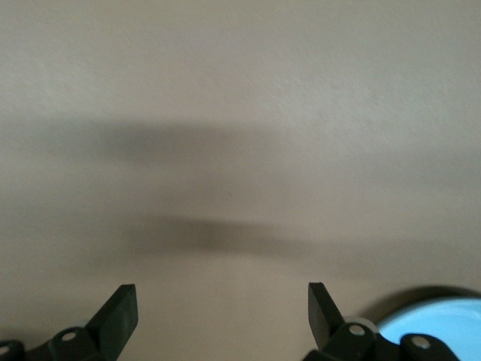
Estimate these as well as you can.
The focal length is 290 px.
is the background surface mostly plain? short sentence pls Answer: Yes, it's mostly plain apart from some blurry shadows.
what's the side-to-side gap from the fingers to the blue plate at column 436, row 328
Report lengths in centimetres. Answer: 19 right
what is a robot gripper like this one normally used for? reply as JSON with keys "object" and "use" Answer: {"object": "gripper", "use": "grasping and holding objects"}
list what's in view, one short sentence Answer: Two black gripper fingers, a light blue rounded object with a dark rim, and a plain beige surface with blurry shadows.
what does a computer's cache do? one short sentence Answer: A cache keeps recently or frequently used data in fast storage so it can be accessed more quickly.
